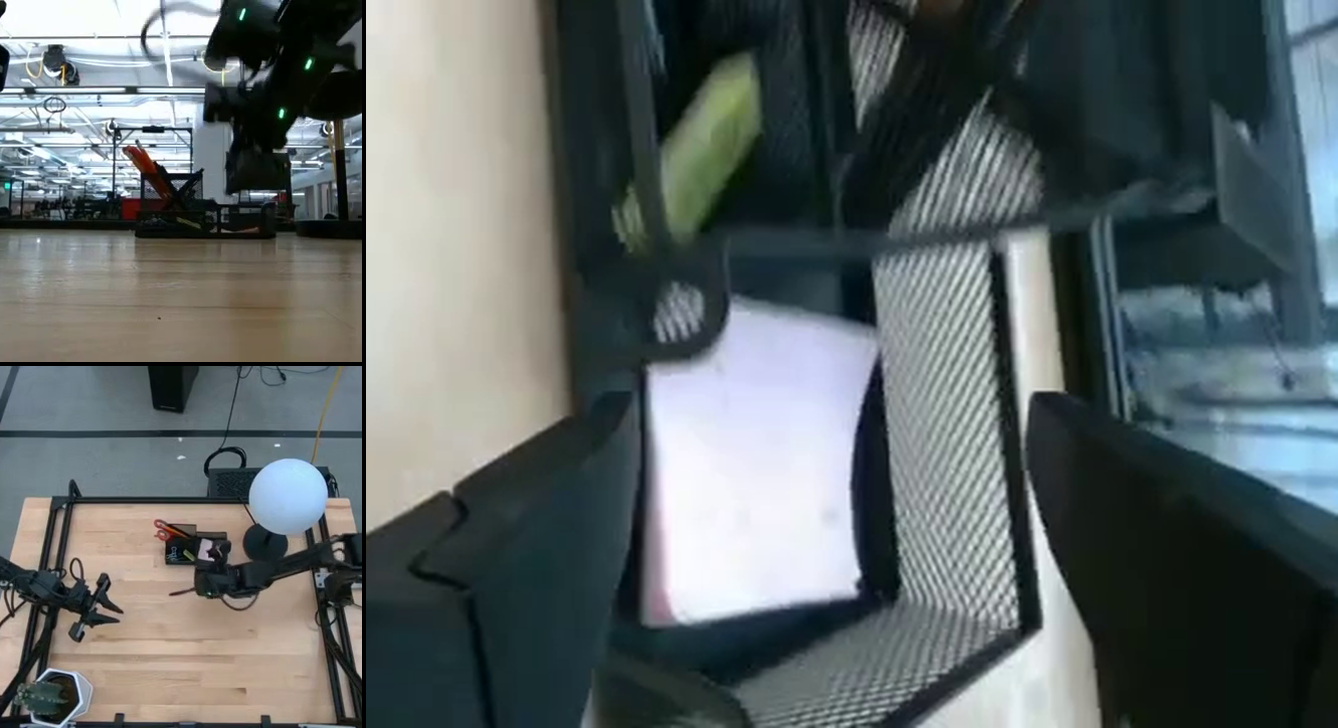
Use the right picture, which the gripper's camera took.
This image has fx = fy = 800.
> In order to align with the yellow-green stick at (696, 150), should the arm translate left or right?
left
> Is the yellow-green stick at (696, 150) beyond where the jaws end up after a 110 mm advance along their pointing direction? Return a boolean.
false
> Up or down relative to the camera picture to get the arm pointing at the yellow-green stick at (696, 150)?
up
